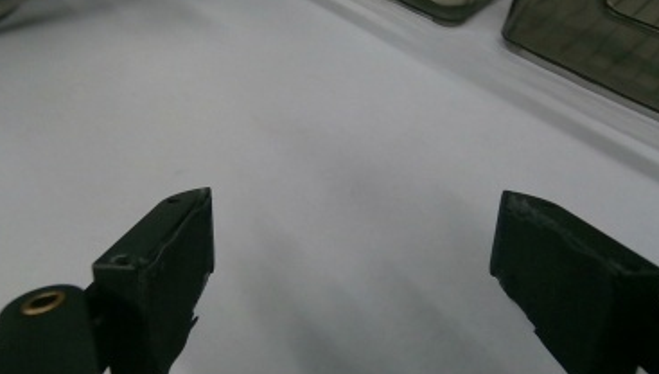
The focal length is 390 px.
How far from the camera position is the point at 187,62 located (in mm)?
202

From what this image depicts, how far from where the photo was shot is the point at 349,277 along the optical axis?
0.423 ft

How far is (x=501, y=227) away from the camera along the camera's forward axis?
9.4cm

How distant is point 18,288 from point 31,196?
0.138ft

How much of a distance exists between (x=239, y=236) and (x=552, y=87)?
0.151 metres

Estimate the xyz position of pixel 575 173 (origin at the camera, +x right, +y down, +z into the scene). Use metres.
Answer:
(0.093, -0.005, 0.151)

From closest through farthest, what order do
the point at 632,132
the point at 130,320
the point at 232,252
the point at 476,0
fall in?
1. the point at 130,320
2. the point at 232,252
3. the point at 632,132
4. the point at 476,0

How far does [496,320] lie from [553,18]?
0.130m

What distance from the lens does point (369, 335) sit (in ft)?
0.387

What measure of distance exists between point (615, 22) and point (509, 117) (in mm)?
50

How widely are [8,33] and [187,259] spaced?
10.04 inches

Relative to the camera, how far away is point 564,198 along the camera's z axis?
0.144 metres

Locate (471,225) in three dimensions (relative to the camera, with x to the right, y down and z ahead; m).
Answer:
(0.050, 0.014, 0.139)

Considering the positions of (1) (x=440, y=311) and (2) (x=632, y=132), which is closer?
(1) (x=440, y=311)

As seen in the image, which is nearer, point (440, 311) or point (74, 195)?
point (440, 311)

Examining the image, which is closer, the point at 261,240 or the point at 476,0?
the point at 261,240

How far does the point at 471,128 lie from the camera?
16.5 cm

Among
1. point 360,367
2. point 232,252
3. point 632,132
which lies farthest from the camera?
point 632,132

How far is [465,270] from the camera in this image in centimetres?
12.8

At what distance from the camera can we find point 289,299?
12.6 cm

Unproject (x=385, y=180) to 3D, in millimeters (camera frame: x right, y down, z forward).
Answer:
(21, -2, 152)

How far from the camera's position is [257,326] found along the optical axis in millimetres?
121
